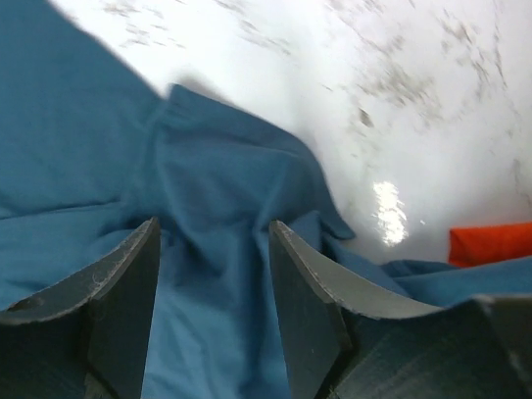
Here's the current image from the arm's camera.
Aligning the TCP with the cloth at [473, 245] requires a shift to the right.
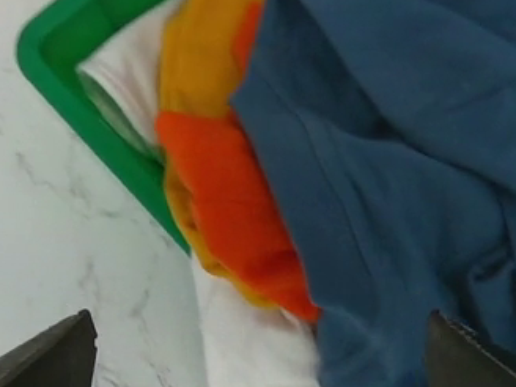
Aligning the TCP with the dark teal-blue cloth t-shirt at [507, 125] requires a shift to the right.
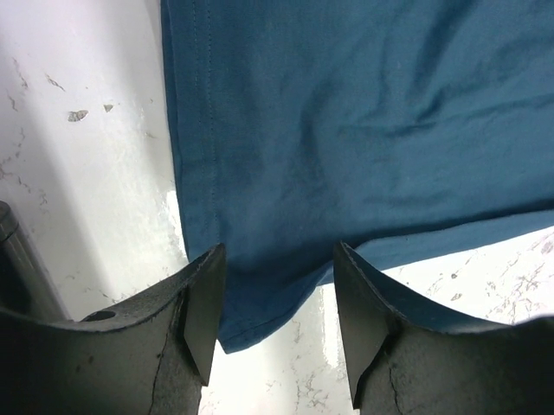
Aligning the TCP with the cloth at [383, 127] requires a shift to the right.
